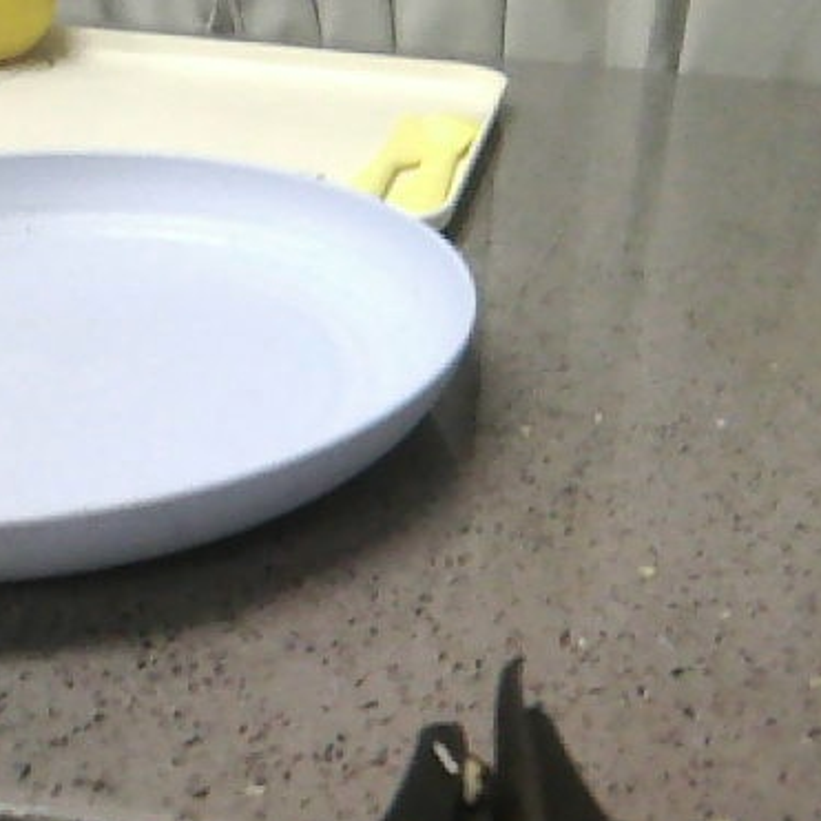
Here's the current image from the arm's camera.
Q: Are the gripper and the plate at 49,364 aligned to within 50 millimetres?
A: no
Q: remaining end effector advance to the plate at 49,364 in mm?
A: 202 millimetres
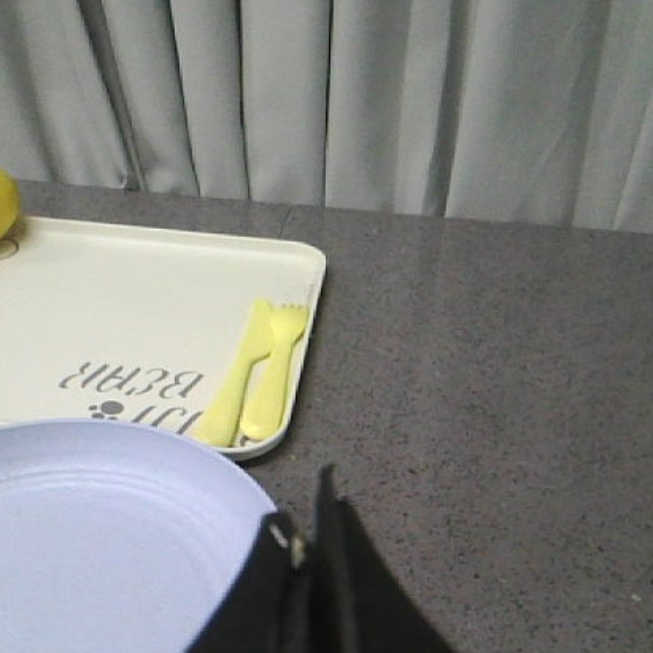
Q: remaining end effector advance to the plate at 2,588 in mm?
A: 194 millimetres
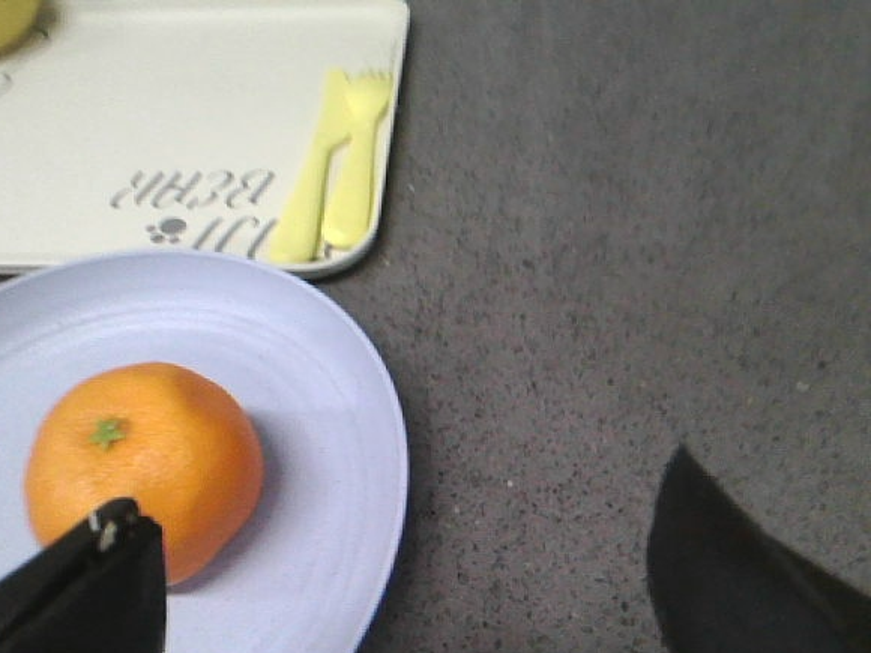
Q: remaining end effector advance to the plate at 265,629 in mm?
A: 98 millimetres
